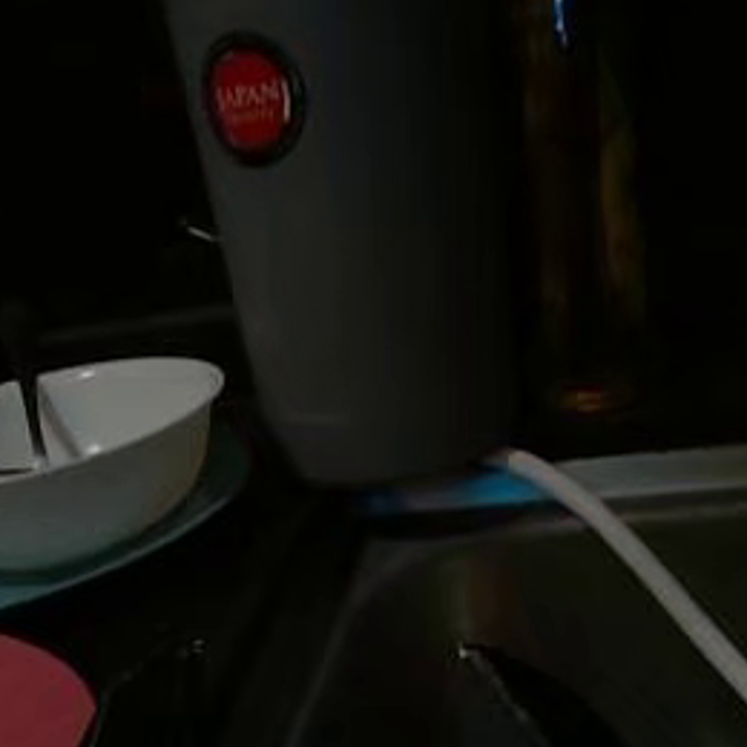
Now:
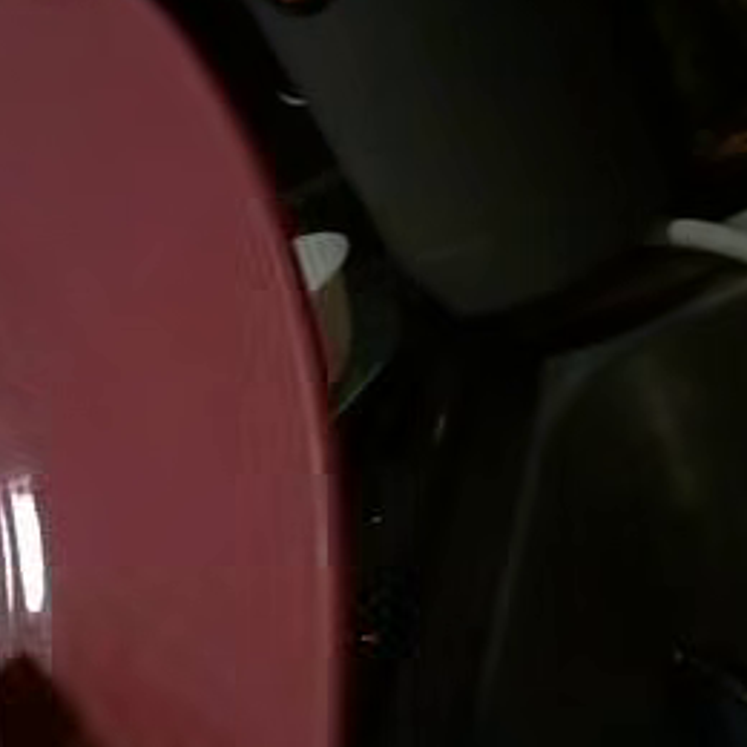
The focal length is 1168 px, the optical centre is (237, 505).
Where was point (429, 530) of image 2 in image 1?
[236, 669]
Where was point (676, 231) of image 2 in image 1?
[514, 459]
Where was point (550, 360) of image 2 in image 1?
[375, 542]
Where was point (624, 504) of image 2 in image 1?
[409, 692]
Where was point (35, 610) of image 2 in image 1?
moved
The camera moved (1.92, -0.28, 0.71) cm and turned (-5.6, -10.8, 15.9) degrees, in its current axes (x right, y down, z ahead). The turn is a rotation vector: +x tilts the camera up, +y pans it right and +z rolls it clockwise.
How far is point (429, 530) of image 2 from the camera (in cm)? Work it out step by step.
Same point in image 1: (236, 669)
Lens distortion: small
Corrected for the turn = (236, 669) rotated by (5.6, 10.8, -15.9) degrees = (485, 520)
Disparity in x = 485 − 429 = 56 px
Pixels from centre = 485 − 237 = 248 px
Depth = (focal length × move right − pixels from centre × move ahead) / disparity = (1168 × 1.92 − 248 × 0.71) / 56 = (2242.56 − 176.08) / 56 = 2066.48 / 56 = 36.9 cm
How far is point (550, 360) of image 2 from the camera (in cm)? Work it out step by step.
Same point in image 1: (375, 542)
Lens distortion: small
Corrected for the turn = (375, 542) rotated by (5.6, 10.8, -15.9) degrees = (593, 356)
Disparity in x = 593 − 550 = 43 px
Pixels from centre = 593 − 237 = 356 px
Depth = (focal length × move right − pixels from centre × move ahead) / disparity = (1168 × 1.92 − 356 × 0.71) / 43 = (2242.56 − 252.76) / 43 = 1989.8 / 43 = 46.3 cm
